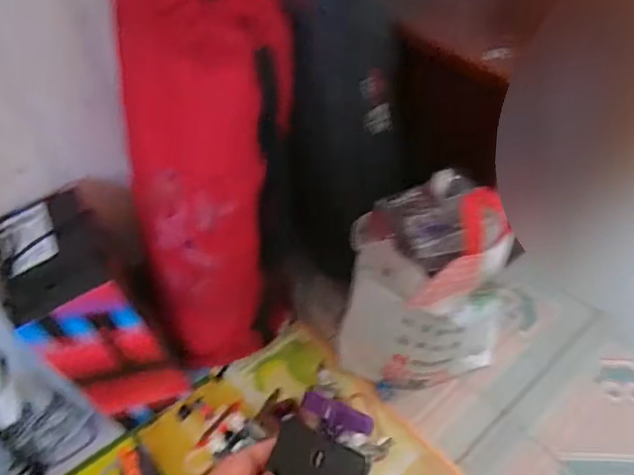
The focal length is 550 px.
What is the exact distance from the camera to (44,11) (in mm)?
668

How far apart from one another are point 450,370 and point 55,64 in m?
0.769

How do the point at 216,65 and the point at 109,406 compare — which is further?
the point at 109,406

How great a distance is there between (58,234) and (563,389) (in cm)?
80.9

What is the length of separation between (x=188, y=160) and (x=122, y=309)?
0.210 meters

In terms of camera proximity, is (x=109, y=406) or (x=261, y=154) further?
(x=109, y=406)

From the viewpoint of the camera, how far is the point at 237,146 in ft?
2.306

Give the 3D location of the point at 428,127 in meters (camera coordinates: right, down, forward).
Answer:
(0.176, -0.175, 0.863)

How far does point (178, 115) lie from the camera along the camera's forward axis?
66.4 centimetres

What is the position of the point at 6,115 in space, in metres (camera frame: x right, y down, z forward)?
(-0.386, -0.153, 0.704)

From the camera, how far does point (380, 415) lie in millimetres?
890

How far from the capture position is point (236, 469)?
1.288ft

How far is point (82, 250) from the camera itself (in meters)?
0.731

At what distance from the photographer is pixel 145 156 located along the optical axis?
2.444 feet

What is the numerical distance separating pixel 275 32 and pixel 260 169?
0.176 m

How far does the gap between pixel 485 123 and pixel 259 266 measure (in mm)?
407

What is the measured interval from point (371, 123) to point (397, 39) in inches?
5.15

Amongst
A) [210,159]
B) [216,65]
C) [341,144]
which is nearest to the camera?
[216,65]

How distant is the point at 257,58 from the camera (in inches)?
25.71

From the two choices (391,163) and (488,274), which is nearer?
(488,274)

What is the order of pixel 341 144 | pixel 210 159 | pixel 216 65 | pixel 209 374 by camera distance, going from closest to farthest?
pixel 216 65, pixel 210 159, pixel 341 144, pixel 209 374

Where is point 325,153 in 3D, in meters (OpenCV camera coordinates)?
(0.014, -0.131, 0.851)

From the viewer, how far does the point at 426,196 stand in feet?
2.643
